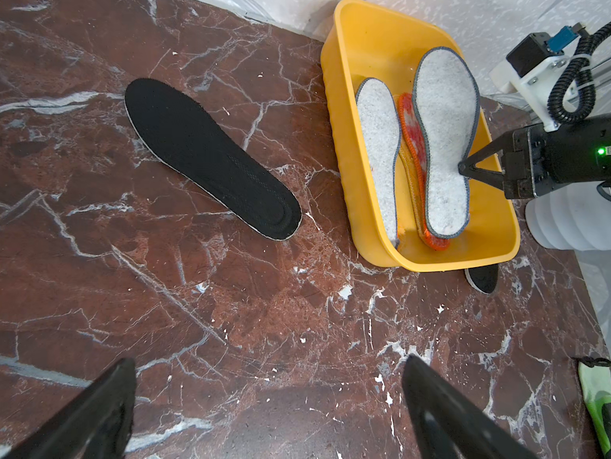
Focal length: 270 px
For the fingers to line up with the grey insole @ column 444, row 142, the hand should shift 9.5 in to the right.
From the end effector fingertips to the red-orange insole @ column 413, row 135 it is 16.3 in.
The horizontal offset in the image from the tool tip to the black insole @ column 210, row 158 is 2.7 in to the left.
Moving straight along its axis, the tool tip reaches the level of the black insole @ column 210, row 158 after 9.2 in.
